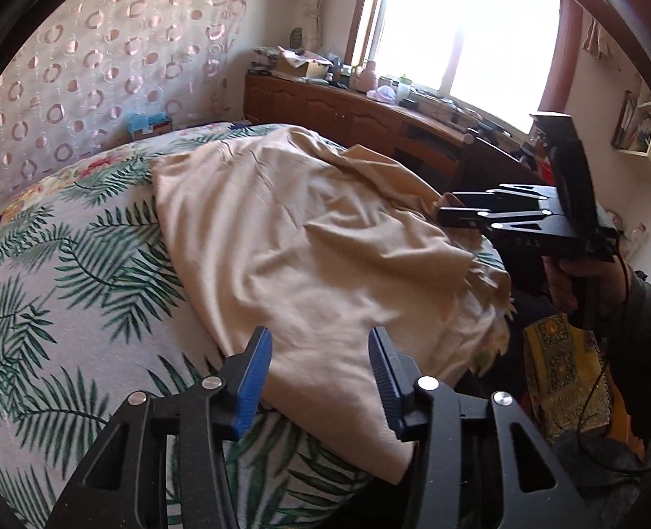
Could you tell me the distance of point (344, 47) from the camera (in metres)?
1.438

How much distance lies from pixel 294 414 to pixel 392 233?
0.162 m

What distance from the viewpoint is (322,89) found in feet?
4.355

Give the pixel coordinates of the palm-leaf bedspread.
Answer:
(73, 282)

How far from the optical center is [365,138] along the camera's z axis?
1.308 metres

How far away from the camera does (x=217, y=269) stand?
0.174 metres

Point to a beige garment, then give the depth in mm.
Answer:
(309,247), 205 mm

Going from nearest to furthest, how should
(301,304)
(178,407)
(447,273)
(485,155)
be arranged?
(178,407), (301,304), (447,273), (485,155)

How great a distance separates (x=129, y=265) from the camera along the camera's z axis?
16.8 cm

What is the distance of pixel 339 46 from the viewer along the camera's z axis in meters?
1.459

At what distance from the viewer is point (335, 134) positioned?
1428mm

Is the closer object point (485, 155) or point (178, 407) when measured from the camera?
point (178, 407)

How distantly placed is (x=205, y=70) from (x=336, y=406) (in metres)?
2.196

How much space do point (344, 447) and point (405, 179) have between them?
25.0 cm

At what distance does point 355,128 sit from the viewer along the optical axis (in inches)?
51.90

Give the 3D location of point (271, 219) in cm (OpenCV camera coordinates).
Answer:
(-4.6, -3.8, 21.8)

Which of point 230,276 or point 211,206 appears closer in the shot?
point 230,276

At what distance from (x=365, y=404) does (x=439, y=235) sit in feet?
0.535

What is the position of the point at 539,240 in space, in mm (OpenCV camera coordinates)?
(172, -20, 158)
